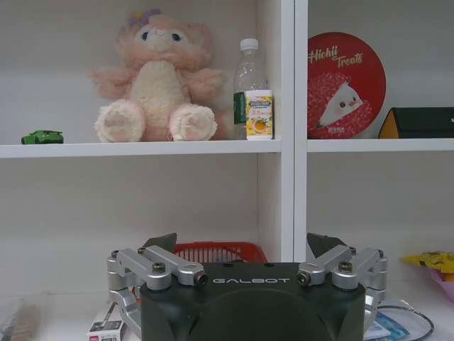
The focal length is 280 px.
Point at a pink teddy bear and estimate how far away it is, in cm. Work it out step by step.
Location: (159, 90)
Endpoints: (91, 79), (223, 76)
Size in pixels = √((223 - 91)² + (79 - 76)²) = 132 px
True size ≈ 24.0 cm
Distance from the camera = focal length · true size / size in pixels = 280 · 24.0 / 132 = 50.9 cm
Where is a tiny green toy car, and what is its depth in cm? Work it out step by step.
Location: (41, 136)
Endpoints: (23, 137), (62, 137)
Size in pixels = 62 - 23 = 39 px
True size ≈ 6.4 cm
Distance from the camera = focal length · true size / size in pixels = 280 · 6.4 / 39 = 45.9 cm
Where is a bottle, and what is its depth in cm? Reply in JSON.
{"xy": [250, 76], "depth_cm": 48.5}
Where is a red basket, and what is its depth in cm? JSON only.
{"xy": [202, 251], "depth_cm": 64.3}
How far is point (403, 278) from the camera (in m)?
0.685
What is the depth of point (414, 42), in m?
0.631
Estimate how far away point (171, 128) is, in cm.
44.7
